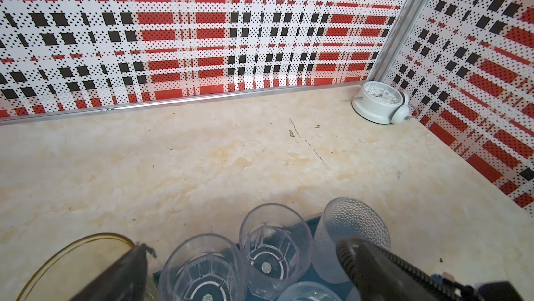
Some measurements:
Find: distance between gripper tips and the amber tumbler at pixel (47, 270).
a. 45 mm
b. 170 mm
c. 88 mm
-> b
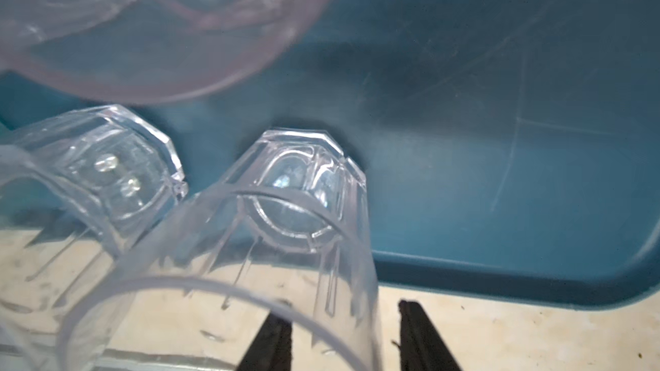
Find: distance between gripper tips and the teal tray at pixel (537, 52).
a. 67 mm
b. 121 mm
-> b
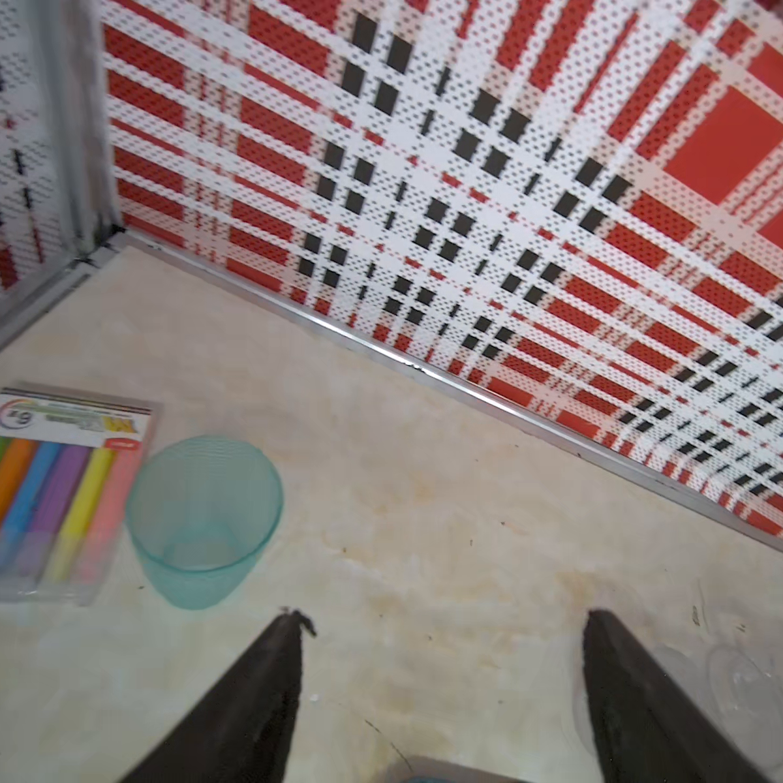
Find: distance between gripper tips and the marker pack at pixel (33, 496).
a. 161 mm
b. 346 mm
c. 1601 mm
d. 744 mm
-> b
